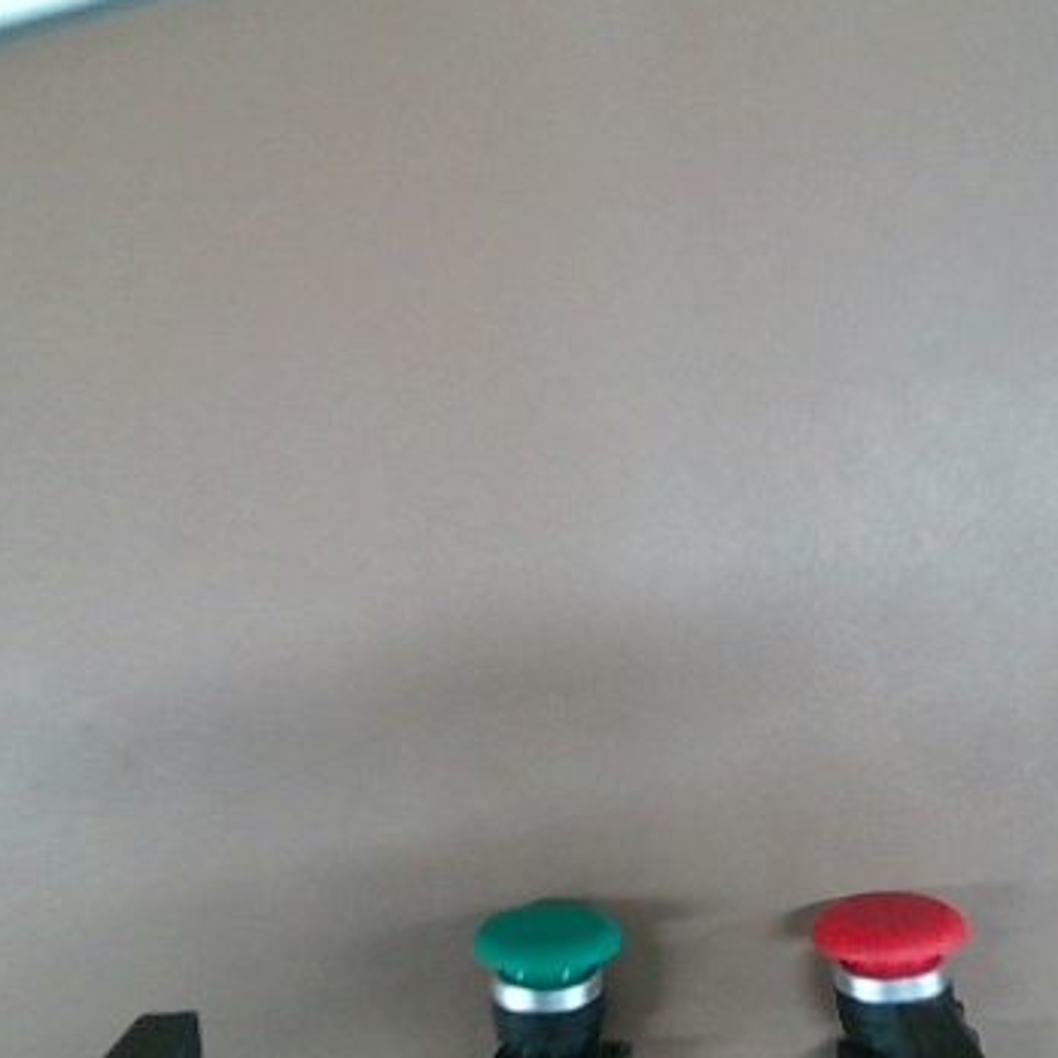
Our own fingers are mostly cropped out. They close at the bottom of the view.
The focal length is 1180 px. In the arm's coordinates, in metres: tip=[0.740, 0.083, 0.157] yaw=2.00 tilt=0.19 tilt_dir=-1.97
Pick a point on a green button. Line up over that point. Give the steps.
Green button: at (548, 943)
Where the gripper would land: (657, 834)
Offset right in the image ≈ -0.026 m
Offset up in the image ≈ -0.025 m
Image right, in the arm's axes = (cos(yaw), sin(yaw)) = (cos(2.00), sin(2.00)) = (-0.416, 0.909)
Image up, in the arm's axes = (-sin(yaw), cos(yaw)) = (-0.909, -0.416)
Move = offset right · image right + offset up · image up = -0.026 · (-0.416, 0.909) + (-0.025) · (-0.909, -0.416) = (0.034, -0.013) m
New position = tip + move = (0.740, 0.083) + (0.034, -0.013) = (0.774, 0.070) m
Distance to move = √(0.034² + (-0.013)²) = 0.036 m
Lined up to begin with (within 0.02 m)? 0.036 ≥ 0.02, so no
